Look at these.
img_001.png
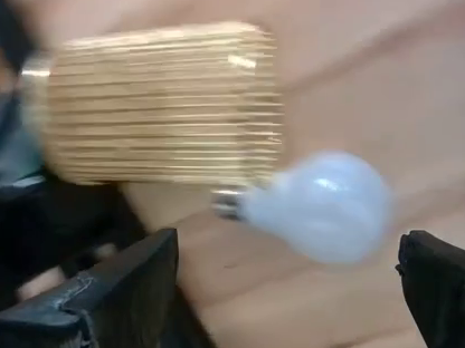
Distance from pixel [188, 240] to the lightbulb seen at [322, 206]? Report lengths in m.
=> ~0.104 m
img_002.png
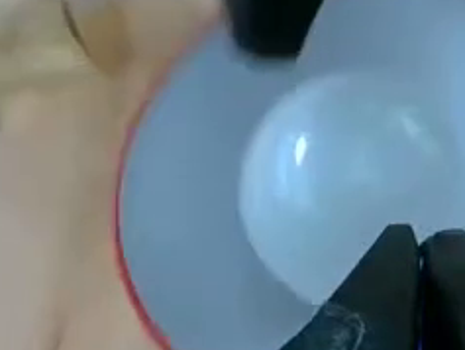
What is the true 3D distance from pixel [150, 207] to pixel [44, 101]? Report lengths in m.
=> ~0.186 m
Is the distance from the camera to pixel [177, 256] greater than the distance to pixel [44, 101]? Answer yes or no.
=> no
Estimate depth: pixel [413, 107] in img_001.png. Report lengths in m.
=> ~0.192 m
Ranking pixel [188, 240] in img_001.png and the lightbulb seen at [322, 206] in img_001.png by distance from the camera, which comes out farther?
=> pixel [188, 240] in img_001.png
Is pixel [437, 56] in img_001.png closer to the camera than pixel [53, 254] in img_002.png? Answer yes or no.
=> yes
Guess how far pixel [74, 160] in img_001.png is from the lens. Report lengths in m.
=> ~0.223 m
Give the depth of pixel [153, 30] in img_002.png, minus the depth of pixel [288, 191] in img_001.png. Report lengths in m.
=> 0.122 m
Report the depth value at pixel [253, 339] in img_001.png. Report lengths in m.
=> ~0.263 m
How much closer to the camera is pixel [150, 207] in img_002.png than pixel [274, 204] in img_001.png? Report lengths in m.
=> 0.045 m
